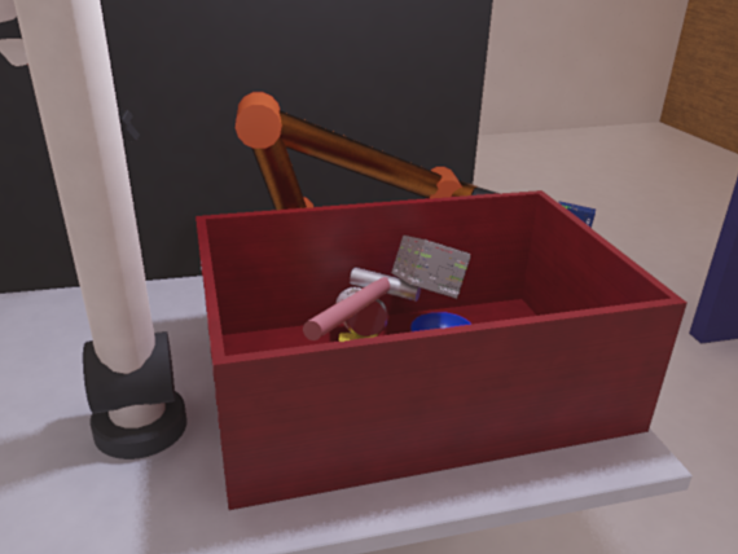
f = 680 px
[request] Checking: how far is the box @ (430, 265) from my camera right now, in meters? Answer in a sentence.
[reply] The box @ (430, 265) sits 0.953m from the camera.
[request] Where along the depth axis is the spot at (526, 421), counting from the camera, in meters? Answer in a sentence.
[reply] Looking through the camera, the spot at (526, 421) is about 0.893m away.
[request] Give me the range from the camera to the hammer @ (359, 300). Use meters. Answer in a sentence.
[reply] The hammer @ (359, 300) sits 0.930m from the camera.
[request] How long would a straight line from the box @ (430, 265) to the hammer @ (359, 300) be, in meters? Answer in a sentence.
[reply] The vector from the box @ (430, 265) to the hammer @ (359, 300) has a length of 0.114m.
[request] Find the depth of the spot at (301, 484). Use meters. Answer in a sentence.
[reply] In this image, the depth of the spot at (301, 484) is roughly 0.840m.
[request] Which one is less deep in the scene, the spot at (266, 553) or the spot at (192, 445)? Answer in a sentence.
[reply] The nearer to the camera, of the spot at (266, 553) and the spot at (192, 445), is the spot at (266, 553).
